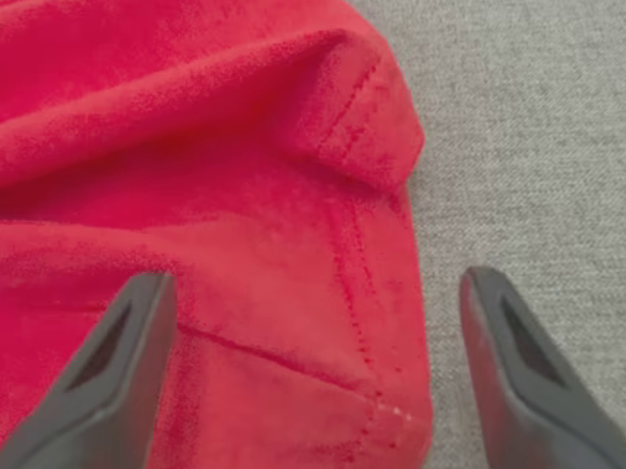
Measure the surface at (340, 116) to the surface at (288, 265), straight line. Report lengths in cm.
3.3 cm.
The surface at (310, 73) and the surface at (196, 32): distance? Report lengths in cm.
2.9 cm.
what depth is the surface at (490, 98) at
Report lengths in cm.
17.4 cm.
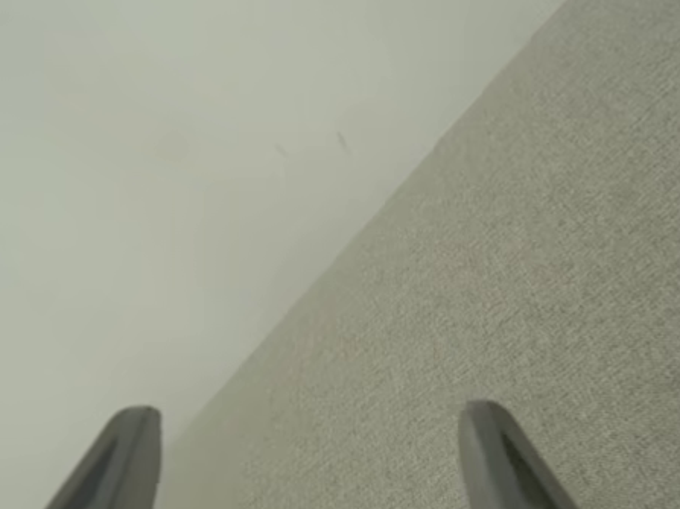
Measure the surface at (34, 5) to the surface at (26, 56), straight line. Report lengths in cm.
3.6 cm.
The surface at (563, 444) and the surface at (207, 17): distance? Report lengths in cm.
44.3 cm.
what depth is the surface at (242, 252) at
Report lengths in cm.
64.1 cm.
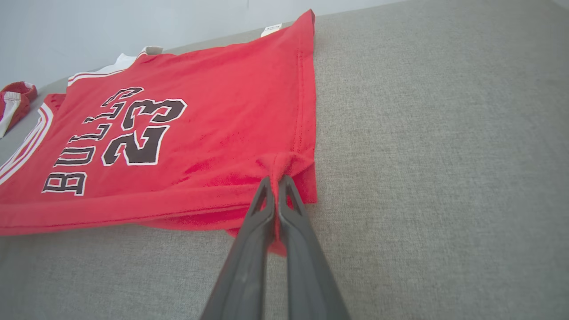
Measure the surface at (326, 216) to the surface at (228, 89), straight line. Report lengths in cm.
18.5 cm.
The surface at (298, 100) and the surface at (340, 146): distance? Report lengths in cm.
7.0 cm.
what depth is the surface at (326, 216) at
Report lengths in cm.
15.0 cm.
